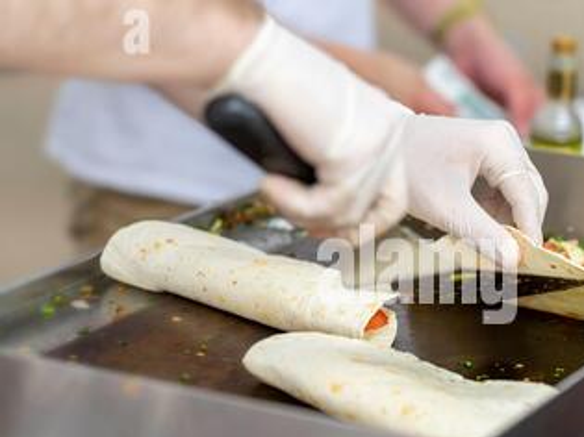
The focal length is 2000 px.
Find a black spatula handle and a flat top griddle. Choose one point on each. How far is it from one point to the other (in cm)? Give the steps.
Black spatula handle: at (256, 137), depth: about 144.9 cm
Flat top griddle: at (419, 334), depth: about 164.1 cm
Gap in the image plane: about 18.8 cm
Depth gap = 164.1 - 144.9 = 19.2 cm
Total distance = sqrt(gap in the image plane^2 + depth gap^2) = sqrt(18.8^2 + 19.2^2) = 26.9 cm
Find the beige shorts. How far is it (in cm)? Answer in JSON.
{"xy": [112, 213], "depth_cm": 242.5}
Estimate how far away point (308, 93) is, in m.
1.458
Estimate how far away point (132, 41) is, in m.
1.514
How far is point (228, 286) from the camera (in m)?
1.640
